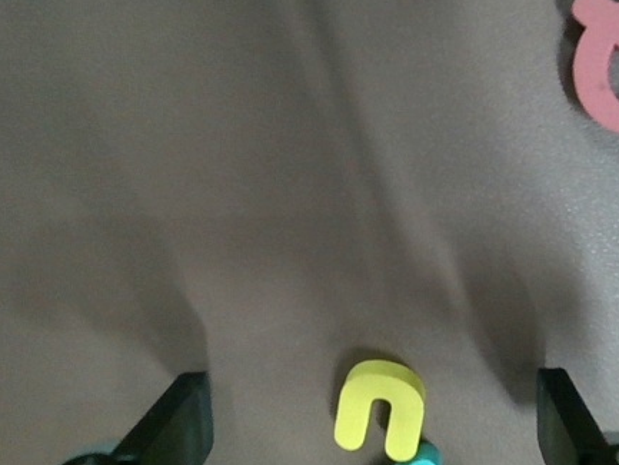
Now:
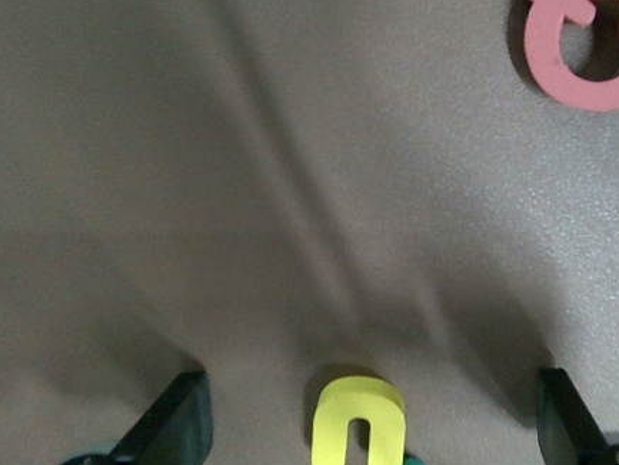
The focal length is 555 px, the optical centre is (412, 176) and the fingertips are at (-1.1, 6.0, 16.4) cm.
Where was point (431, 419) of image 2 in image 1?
[448, 410]
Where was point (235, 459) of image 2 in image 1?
[264, 423]
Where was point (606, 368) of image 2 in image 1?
out of view
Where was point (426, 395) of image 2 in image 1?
[446, 386]
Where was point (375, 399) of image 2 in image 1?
[399, 383]
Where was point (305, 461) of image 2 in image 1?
[328, 432]
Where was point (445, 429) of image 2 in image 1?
[461, 422]
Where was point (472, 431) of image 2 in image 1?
[486, 427]
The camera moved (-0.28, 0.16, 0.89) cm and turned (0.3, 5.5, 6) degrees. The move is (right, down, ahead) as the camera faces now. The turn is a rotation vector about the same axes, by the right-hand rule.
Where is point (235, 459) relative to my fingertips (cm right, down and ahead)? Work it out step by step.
Match in image 1: (264, 423)
Lens distortion: small
Corrected for the turn = (264, 423) rotated by (-0.3, -5.5, -6) degrees = (233, 451)
Parallax in y = 451 - 459 = -8 px, too small to triangulate
Depth by eye ≈ 14.5 cm
Right of the camera = (x - centre x) · depth / focal length = (235 - 412) · 14.5 / 555 = -4.6 cm
Down from the camera = (y - centre y) · depth / focal length = (459 - 176) · 14.5 / 555 = 7.4 cm
Offset = (right, down, depth) - fingertips = (-4.6, 7.4, 14.5) - (-1.1, 6.0, 16.4) = (-3.5, 1.4, -1.9) cm
Would the fingertips close on that exact spot? maybe
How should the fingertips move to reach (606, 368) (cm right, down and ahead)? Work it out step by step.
Match in image 1: out of view, so can't triangulate
Depth by eye ≈ 14.5 cm
Right of the camera = (x - centre x) · depth / focal length = (606 - 412) · 14.5 / 555 = 5.1 cm
Down from the camera = (y - centre y) · depth / focal length = (368 - 176) · 14.5 / 555 = 5.0 cm
Offset = (right, down, depth) - fingertips = (5.1, 5.0, 14.5) - (-1.1, 6.0, 16.4) = (6.2, -1.0, -1.9) cm
Would the fingertips close on that exact spot? no
